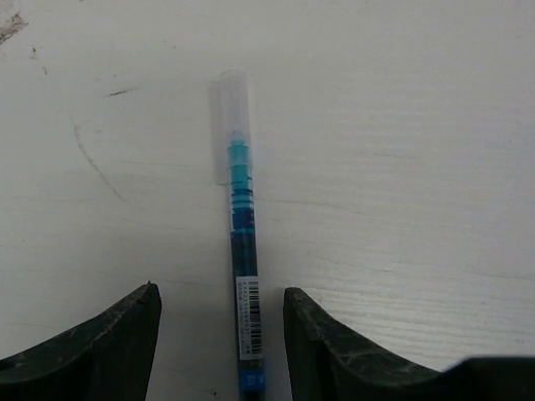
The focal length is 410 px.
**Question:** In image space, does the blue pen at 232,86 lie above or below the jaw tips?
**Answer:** Above

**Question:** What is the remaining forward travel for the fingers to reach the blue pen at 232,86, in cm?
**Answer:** Approx. 7.7 centimeters

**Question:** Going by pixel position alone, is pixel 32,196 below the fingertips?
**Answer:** No

